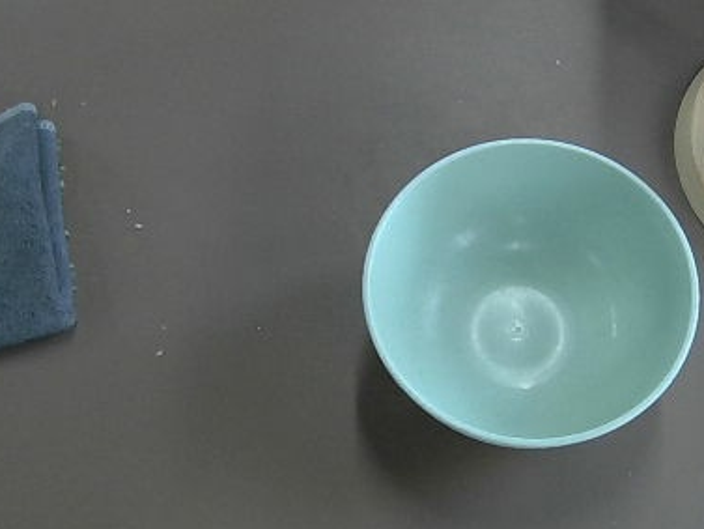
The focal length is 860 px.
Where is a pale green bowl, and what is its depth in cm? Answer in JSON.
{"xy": [531, 286], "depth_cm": 39.2}
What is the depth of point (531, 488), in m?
0.38
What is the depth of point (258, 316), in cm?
40.4
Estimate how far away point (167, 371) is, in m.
0.40
